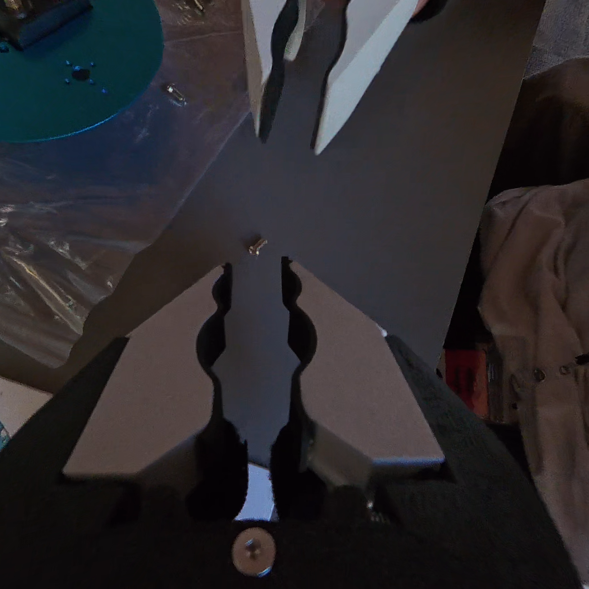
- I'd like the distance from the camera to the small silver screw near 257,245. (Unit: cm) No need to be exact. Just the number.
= 18
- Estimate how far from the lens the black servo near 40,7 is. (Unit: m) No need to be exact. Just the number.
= 0.15
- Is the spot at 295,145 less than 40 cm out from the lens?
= yes
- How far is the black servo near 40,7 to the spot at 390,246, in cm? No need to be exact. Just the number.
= 19
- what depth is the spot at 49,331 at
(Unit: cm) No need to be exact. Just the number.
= 15
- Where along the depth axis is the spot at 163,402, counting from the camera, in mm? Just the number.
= 74
